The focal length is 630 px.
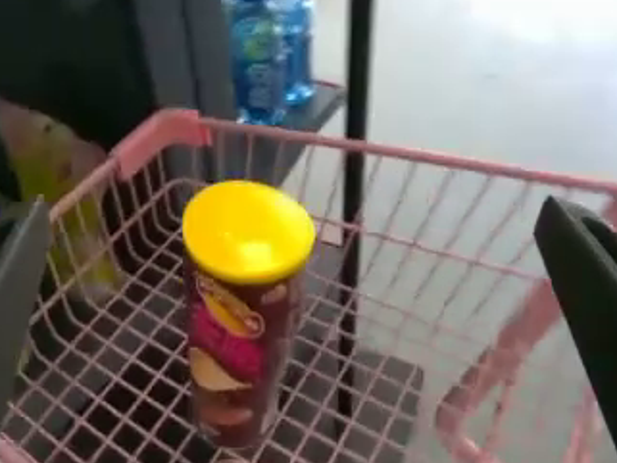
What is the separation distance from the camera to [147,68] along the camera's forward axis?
520 millimetres

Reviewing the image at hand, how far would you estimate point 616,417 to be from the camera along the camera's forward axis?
101 millimetres

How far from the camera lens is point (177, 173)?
0.610 metres

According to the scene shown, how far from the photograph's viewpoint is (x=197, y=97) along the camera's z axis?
0.597 metres

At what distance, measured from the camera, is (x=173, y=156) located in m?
0.582

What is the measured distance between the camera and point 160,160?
0.570 metres

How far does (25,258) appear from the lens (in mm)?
105
